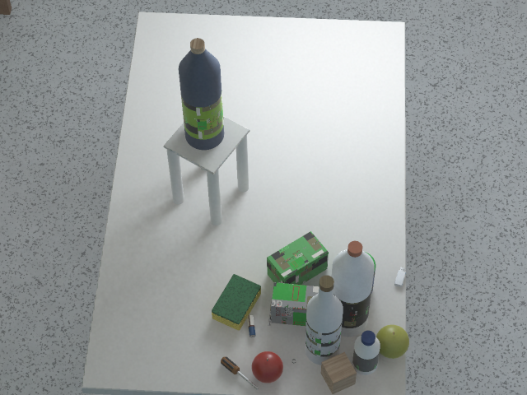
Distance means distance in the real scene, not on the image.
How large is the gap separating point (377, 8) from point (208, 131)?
5.727 feet

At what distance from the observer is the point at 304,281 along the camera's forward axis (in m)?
2.879

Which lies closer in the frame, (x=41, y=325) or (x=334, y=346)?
(x=334, y=346)

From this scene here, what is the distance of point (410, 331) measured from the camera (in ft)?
12.019

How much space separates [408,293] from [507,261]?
12.65 inches

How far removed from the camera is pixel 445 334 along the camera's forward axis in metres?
3.656

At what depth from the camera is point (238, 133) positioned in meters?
2.842

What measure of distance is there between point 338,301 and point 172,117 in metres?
0.777

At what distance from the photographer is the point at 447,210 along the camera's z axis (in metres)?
3.893

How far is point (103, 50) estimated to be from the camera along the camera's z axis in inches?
167.72

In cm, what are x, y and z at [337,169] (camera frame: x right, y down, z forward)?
(17.8, -6.7, 306.1)

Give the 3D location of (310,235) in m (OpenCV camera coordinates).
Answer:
(0.107, 0.087, 2.867)

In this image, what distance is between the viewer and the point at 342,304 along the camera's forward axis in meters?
2.696

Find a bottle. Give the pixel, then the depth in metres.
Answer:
[366,353], 2.681 metres

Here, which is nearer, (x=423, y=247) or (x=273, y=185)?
(x=273, y=185)

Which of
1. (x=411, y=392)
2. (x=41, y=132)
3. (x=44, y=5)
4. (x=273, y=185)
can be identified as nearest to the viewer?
(x=273, y=185)

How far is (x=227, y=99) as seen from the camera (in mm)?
3184

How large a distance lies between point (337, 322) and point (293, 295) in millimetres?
180
